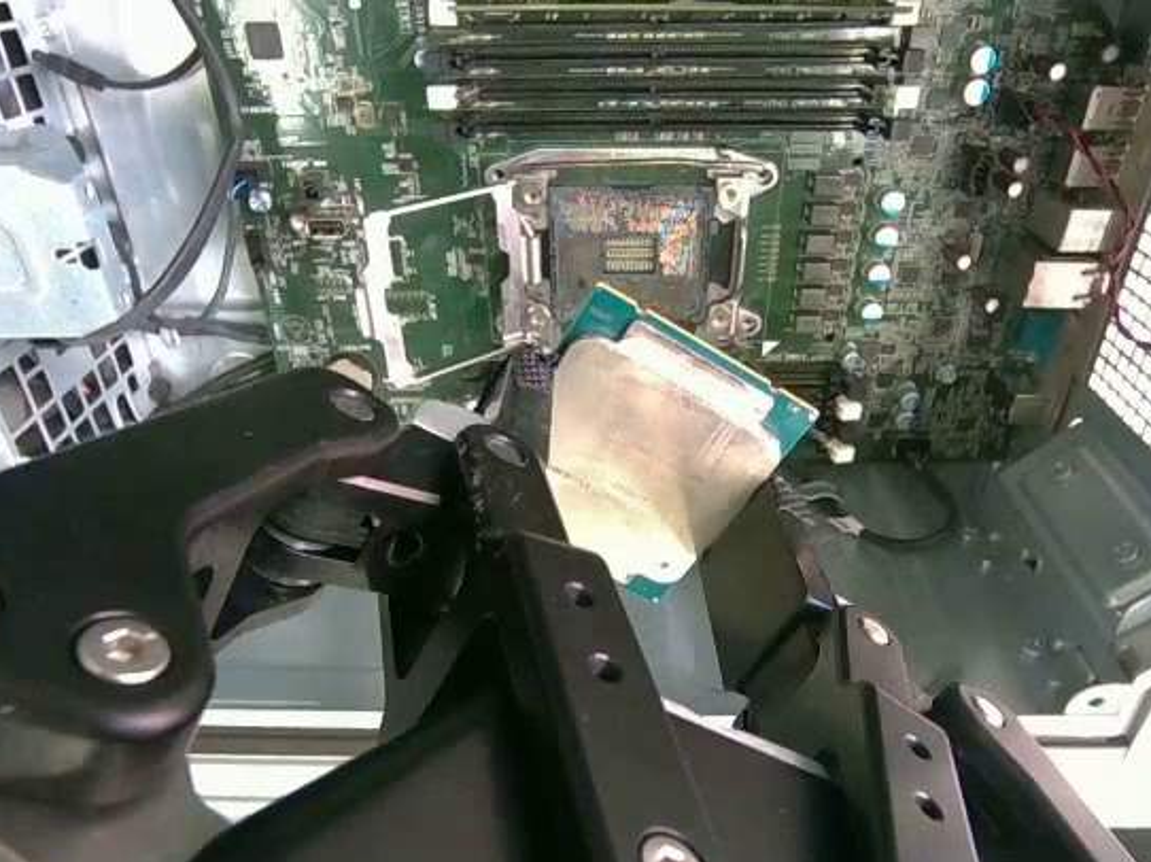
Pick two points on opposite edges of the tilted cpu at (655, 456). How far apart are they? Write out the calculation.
Actual span ≈ 4.0 cm
Endpoints: (550, 389), (738, 509)
Span in pixels = sqrt((738 - 550)^2 + (509 - 389)^2) = 223 px
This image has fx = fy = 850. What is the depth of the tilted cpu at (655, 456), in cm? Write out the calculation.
Distance from the camera = focal length * actual span / span in pixels = 850 * 4.0 / 223 = 15.2 cm
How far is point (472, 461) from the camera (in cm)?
10.8
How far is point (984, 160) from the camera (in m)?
0.281
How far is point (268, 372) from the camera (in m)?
0.356
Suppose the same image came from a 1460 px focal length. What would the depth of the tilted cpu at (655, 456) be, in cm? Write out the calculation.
Distance from the camera = focal length * actual span / span in pixels = 1460 * 4.0 / 223 = 26.2 cm
